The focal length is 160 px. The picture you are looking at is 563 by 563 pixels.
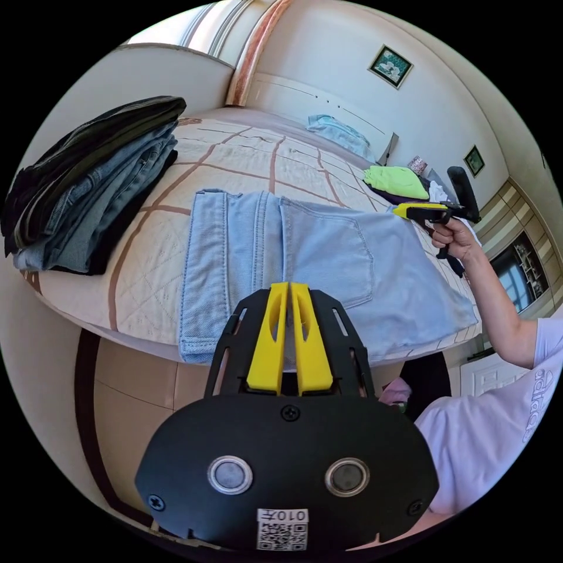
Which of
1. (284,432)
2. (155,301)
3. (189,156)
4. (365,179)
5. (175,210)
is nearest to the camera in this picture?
(284,432)

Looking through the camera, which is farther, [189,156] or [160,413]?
[160,413]

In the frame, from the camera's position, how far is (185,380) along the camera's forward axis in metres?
0.644

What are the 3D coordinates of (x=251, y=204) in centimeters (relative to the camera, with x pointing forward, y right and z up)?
(21.9, -4.6, 12.1)

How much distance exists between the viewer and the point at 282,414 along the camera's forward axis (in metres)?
0.047

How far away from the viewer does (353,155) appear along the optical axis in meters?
1.302

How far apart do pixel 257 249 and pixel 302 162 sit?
1.815 ft

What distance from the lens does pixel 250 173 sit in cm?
37.1

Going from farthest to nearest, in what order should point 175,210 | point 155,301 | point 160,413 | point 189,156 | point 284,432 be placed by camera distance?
point 160,413 > point 189,156 > point 175,210 > point 155,301 > point 284,432

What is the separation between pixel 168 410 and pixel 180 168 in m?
0.971

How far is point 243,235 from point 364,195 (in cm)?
63.8

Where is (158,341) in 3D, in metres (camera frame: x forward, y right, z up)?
(0.184, -0.175, -0.074)

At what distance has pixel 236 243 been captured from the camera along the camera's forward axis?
202mm

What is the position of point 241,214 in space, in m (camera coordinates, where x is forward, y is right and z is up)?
(0.214, -0.060, 0.103)

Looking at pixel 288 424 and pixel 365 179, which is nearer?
pixel 288 424

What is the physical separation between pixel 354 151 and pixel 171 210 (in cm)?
219.7

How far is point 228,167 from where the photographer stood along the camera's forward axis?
1.175 feet

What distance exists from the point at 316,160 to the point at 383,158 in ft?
7.574

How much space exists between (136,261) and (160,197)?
0.471 ft

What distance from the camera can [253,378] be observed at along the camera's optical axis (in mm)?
64

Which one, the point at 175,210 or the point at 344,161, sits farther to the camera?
the point at 344,161

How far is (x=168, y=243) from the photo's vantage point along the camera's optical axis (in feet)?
0.646

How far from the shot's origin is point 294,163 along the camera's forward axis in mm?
499
